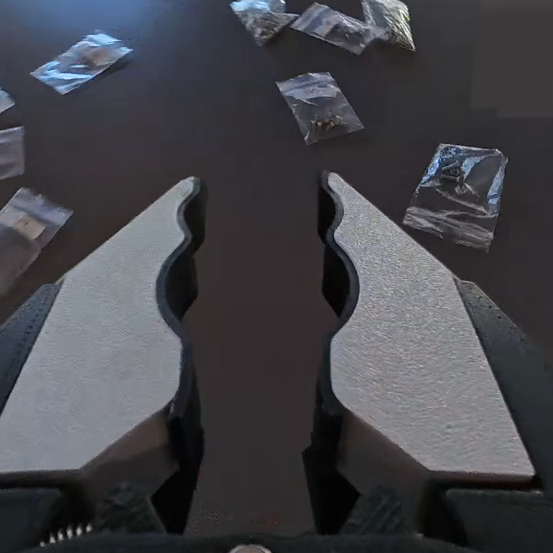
Could you work out the distance between the spot at (189, 362) and the spot at (164, 227)?
1. 4 centimetres
2. 8 centimetres
1. 4 centimetres
For this image, is the camera closer to the spot at (382, 194) or not, when compared with the spot at (472, 381)?
1. No
2. Yes
1. No
What's the depth to the spot at (354, 29)?
1. 38 centimetres
2. 22 centimetres
1. 38 centimetres
Let me know the depth of the spot at (254, 375).
1. 8 centimetres
2. 44 centimetres
3. 15 centimetres
4. 25 centimetres
4. 25 centimetres
For this image, determine the depth of the spot at (189, 362).
1. 12 centimetres
2. 8 centimetres
2. 8 centimetres
Let me know the depth of the spot at (411, 91).
1. 22 centimetres
2. 55 centimetres
3. 35 centimetres
3. 35 centimetres
How far does the spot at (164, 227) lie from the point of view of this shot?
1. 18 centimetres
2. 31 centimetres
3. 11 centimetres
3. 11 centimetres
